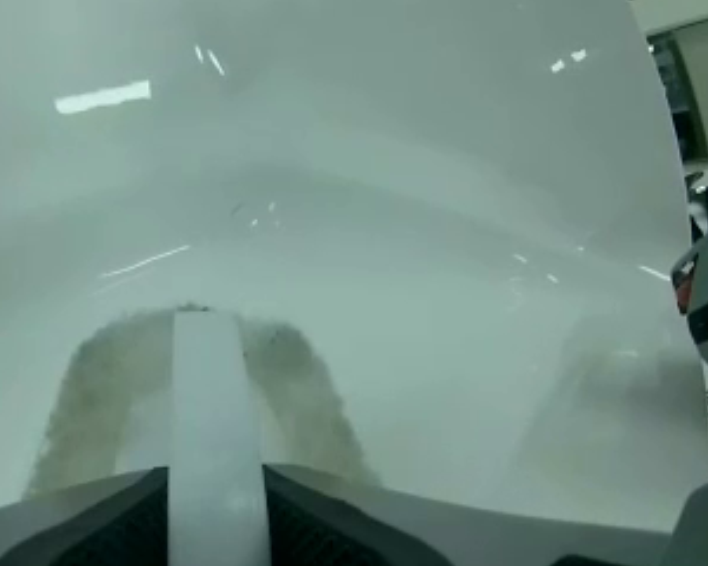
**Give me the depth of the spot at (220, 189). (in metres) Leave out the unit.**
0.402

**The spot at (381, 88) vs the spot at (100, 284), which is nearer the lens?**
spot at (100, 284)

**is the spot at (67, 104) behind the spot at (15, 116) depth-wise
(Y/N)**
Y

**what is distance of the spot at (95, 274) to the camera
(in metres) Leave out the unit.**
0.285

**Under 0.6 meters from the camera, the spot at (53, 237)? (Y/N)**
Y

